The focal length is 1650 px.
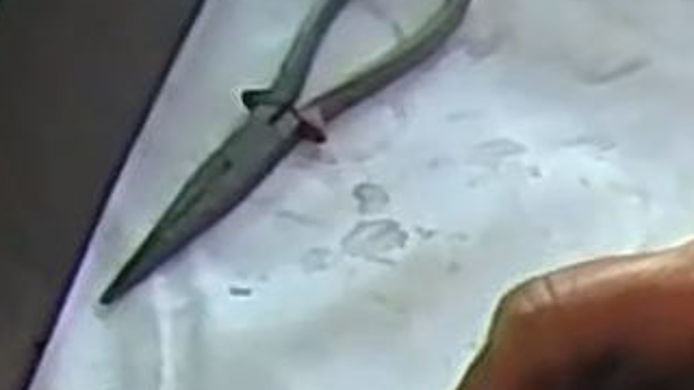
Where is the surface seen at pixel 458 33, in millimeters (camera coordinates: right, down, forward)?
(43, -62, 636)

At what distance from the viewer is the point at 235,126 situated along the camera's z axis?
0.614 m

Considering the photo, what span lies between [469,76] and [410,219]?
7.4cm

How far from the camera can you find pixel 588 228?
57.7cm

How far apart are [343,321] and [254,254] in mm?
46

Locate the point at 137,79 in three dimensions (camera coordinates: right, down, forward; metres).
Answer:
(-0.080, -0.044, 0.634)

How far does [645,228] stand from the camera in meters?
0.579

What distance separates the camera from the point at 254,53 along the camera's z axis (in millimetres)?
643

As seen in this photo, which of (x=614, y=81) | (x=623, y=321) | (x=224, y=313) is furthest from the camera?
(x=614, y=81)

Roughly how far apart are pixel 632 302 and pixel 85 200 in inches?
13.90

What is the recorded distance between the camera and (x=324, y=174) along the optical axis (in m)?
0.597

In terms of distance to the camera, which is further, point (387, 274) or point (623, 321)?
point (387, 274)

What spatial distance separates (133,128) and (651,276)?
368 millimetres

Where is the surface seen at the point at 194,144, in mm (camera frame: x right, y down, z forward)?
(-56, -19, 613)

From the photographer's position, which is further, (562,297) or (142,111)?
(142,111)

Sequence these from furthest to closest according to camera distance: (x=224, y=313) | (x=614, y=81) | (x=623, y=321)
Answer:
(x=614, y=81) → (x=224, y=313) → (x=623, y=321)

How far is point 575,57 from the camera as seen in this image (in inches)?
24.72

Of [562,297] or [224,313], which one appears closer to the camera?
[562,297]

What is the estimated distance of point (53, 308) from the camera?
1.834 ft

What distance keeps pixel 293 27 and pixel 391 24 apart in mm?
38

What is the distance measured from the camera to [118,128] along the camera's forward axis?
614 millimetres

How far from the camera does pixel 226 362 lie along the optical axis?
541 mm

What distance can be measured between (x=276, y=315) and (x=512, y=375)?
11.10 inches
